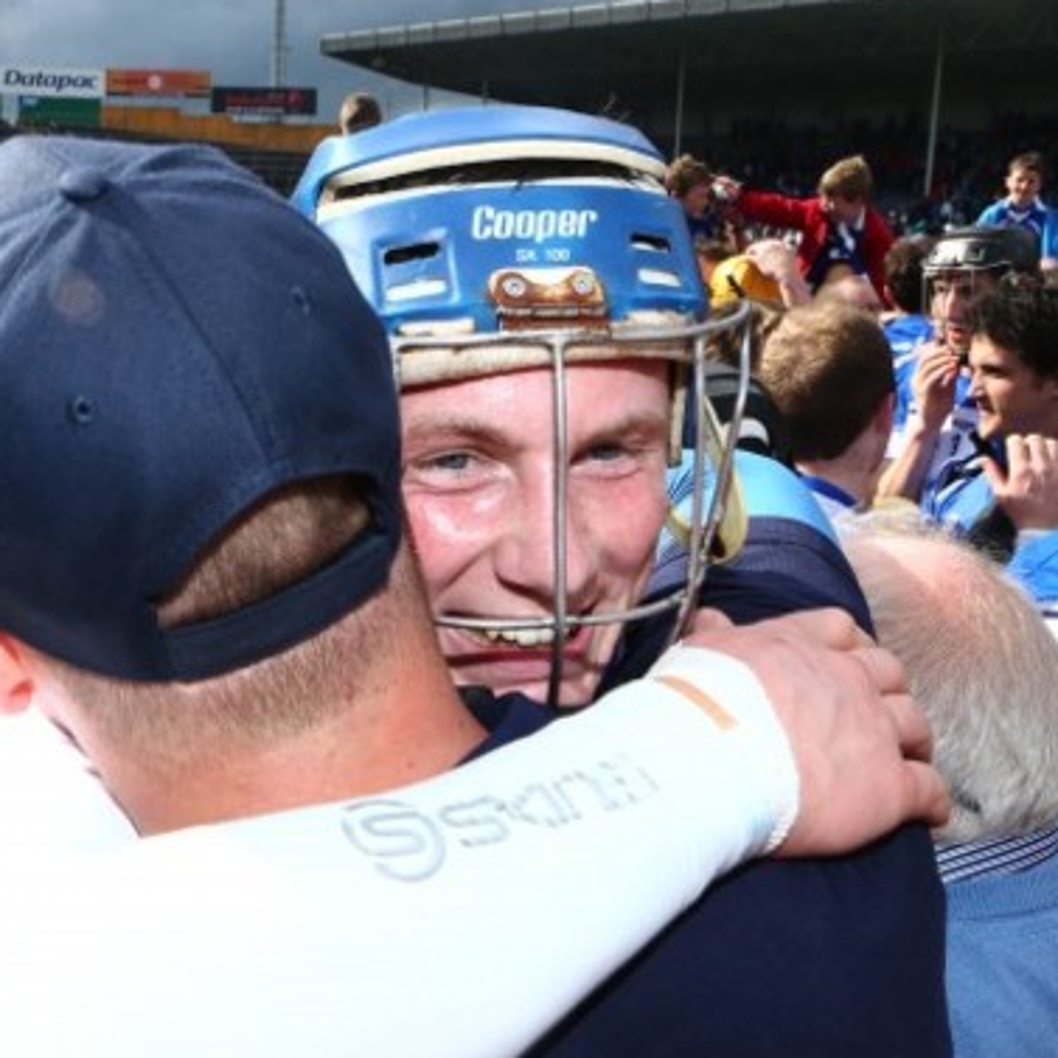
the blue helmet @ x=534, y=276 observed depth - 1.222 meters.
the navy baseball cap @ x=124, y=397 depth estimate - 0.934 meters.
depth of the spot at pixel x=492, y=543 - 1.250 meters.
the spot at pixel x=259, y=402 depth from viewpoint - 0.946 meters.
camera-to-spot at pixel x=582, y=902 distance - 0.912 meters.
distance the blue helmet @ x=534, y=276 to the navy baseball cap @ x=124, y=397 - 0.358 meters.
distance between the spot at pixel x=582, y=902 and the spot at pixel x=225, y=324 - 0.292 meters.
